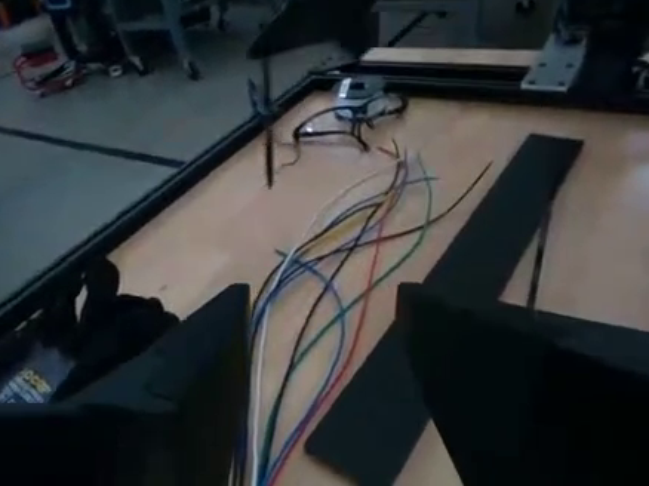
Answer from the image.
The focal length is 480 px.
Please report the up or down distance, in the wrist camera image, between the gripper's pointing line and the black strip @ (365, 436).
Answer: down: 5.8 inches
Lateral shift needed to align the end effector with the black strip @ (365, 436)?
Answer: right: 1.4 inches
Robot, how far forward along the gripper's pointing direction is the black strip @ (365, 436) from your fingertips?
Answer: roughly 4.5 inches
